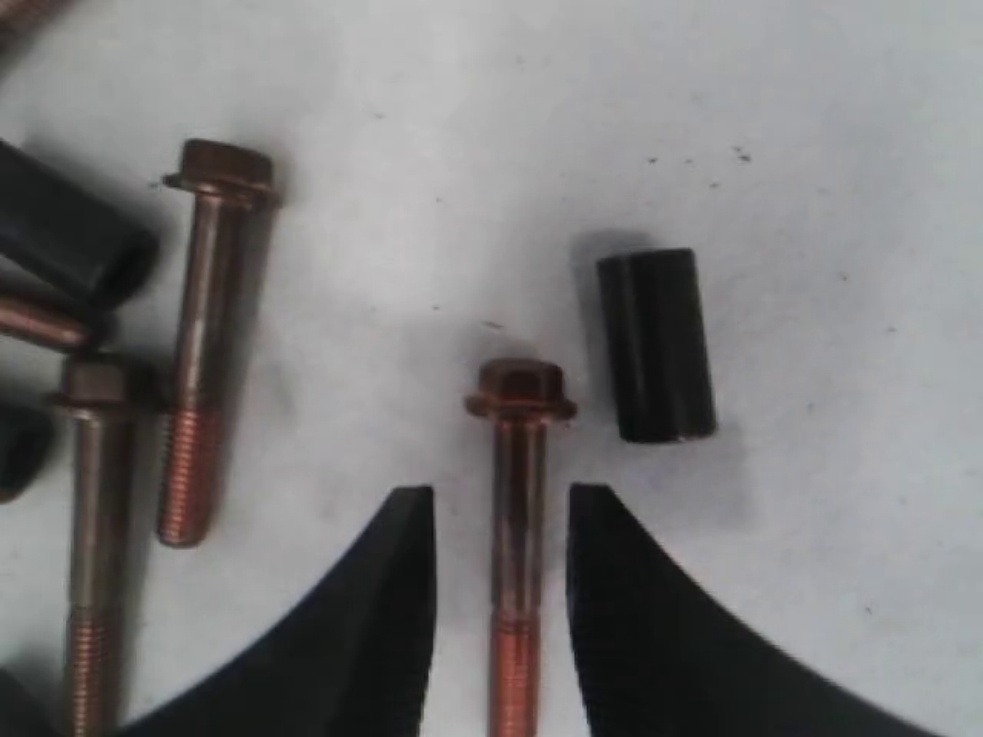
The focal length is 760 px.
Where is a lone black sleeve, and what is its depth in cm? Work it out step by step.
Location: (658, 344)
Edge pixels: (643, 250), (668, 440)
Apparent size = √((668 − 643)² + (440 − 250)²) = 192 px
Real size ≈ 3.3 cm
Depth = focal length × real size ÷ apparent size = 760 × 3.3 ÷ 192 = 13.1 cm
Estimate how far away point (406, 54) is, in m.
0.148
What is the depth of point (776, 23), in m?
0.151
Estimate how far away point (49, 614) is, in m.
0.147
